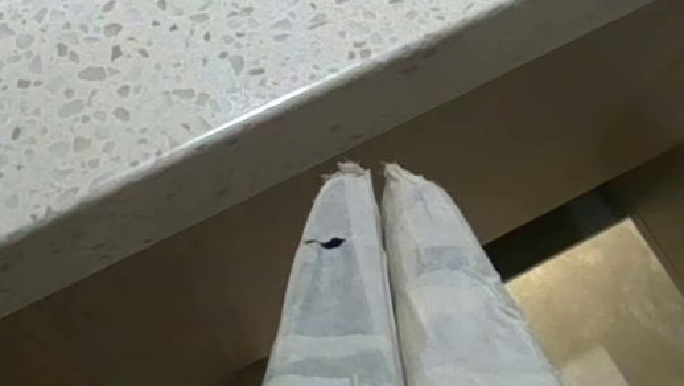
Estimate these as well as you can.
- the spot at (116, 257) distance from viewpoint: 0.21m.
- farther target (the spot at (143, 0), the spot at (641, 280)): The spot at (641, 280).
- lens-to-spot at (85, 177) distance: 0.18m.
- direct distance the spot at (116, 257)–the spot at (176, 38): 0.06m.
- the spot at (176, 38) depth: 0.20m.
- the spot at (75, 247) depth (from camera): 0.19m.
- camera range to the spot at (420, 7): 0.20m.
